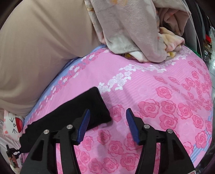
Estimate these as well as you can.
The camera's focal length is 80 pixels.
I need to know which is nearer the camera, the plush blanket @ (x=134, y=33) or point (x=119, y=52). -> The nearer one is the plush blanket @ (x=134, y=33).
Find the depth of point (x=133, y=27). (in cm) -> Close to 20.1 centimeters.
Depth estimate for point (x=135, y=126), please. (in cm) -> It's roughly 7.9 centimeters from the lens.
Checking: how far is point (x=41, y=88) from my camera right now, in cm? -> The camera is 47.0 centimeters from point (x=41, y=88).
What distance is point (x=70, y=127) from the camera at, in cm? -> Roughly 7.3 centimeters.
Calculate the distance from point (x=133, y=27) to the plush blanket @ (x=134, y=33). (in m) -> Roughly 0.022 meters in a straight line.
